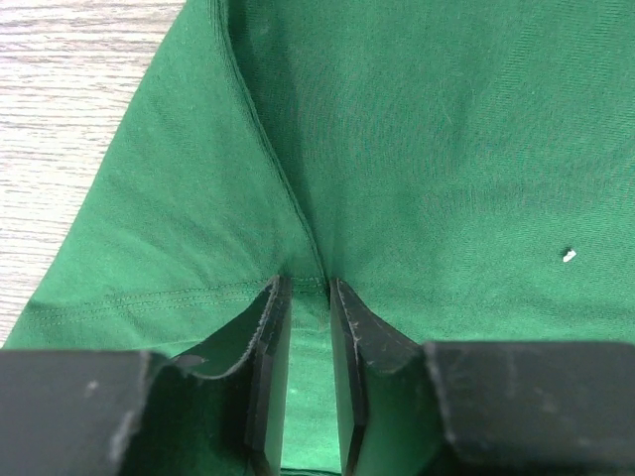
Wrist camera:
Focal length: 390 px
Lateral offset direction of the green cloth at x=420, y=151 relative to the TCP: left or right? Tell me briefly.
Hmm, right.
Would the green cloth at x=420, y=151 remain out ahead of the end effector after it moves 3 centimetres forward?
No
